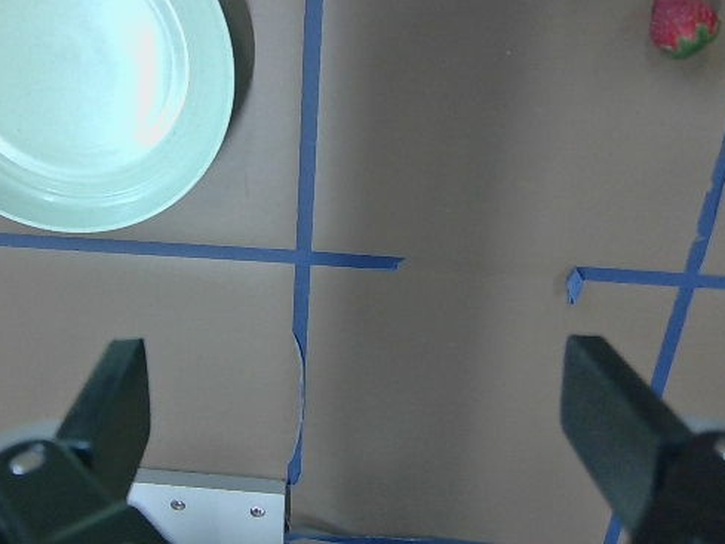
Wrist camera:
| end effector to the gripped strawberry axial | 8.0in |
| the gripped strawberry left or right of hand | right |
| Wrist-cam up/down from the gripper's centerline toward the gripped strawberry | up |
